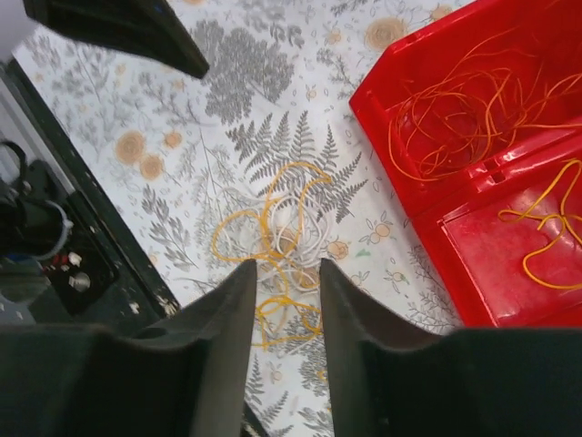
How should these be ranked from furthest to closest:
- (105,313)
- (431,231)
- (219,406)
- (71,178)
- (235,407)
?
(71,178) > (105,313) > (431,231) > (235,407) > (219,406)

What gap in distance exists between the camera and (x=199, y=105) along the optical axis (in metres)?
0.396

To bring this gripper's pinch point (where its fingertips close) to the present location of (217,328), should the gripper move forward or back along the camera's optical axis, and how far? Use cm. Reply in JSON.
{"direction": "back", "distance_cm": 6.6}

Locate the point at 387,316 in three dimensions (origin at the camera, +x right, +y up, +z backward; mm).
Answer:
(24, -23, -88)

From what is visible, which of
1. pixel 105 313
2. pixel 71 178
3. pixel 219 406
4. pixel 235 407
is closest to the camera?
pixel 219 406

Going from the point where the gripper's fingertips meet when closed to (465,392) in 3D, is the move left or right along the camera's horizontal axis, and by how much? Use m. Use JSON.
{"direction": "right", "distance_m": 0.020}

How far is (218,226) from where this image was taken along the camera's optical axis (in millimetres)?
363

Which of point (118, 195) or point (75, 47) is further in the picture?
point (75, 47)

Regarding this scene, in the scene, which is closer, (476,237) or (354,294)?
(354,294)

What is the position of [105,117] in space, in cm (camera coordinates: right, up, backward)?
(-22.3, 12.6, -42.7)

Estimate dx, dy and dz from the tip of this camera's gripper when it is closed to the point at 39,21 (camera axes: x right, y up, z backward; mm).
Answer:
(-121, 116, -22)

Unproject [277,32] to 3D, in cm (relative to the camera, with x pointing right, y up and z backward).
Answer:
(-1.5, 20.8, -38.8)

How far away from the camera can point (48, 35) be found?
1.570 ft

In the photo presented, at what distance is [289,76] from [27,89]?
1.209 ft

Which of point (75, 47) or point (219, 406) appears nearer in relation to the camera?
point (219, 406)

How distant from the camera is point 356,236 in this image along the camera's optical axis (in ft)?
1.072

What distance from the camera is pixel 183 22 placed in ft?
1.392

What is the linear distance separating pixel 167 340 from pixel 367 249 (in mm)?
272

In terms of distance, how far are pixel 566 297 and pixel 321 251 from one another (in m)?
0.197

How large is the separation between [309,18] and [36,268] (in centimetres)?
41.7

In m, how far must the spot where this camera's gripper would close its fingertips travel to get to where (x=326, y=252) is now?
0.185

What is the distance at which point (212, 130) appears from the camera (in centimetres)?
38.6

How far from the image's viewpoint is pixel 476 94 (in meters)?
0.318

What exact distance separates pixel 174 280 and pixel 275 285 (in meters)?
0.108

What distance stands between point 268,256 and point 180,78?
234 millimetres

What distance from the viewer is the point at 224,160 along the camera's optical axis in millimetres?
375

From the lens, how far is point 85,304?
38.5cm
